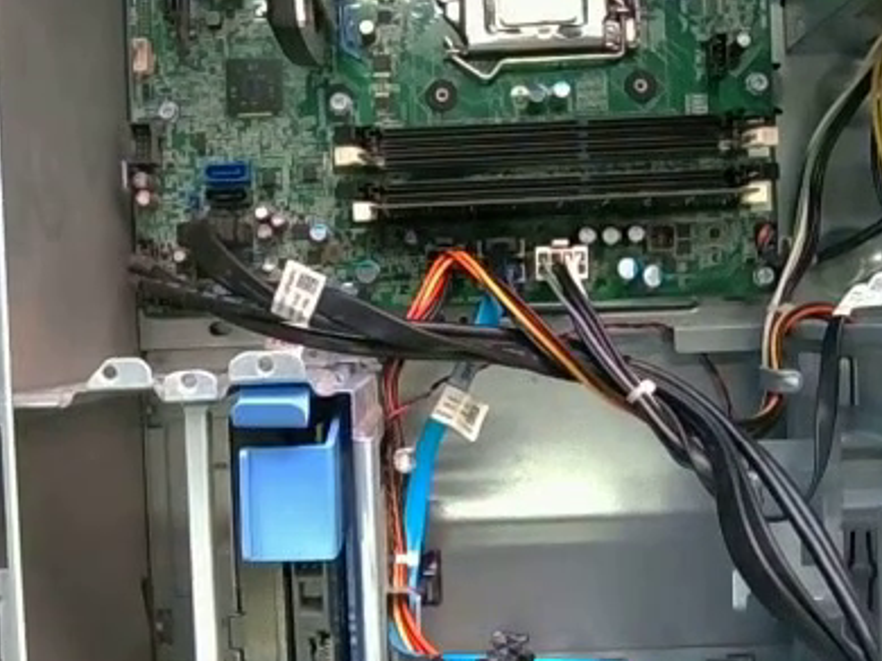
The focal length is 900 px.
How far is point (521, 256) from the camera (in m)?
0.329
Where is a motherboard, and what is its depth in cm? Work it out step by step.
Location: (435, 16)
Opposite edges: (130, 48), (772, 48)
Span in pixels = 772 − 130 = 642 px
True span ≈ 24.3 cm
Distance = focal length × true span ÷ span in pixels = 900 × 24.3 ÷ 642 = 34.1 cm
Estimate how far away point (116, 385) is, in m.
0.202
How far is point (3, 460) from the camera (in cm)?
19.4
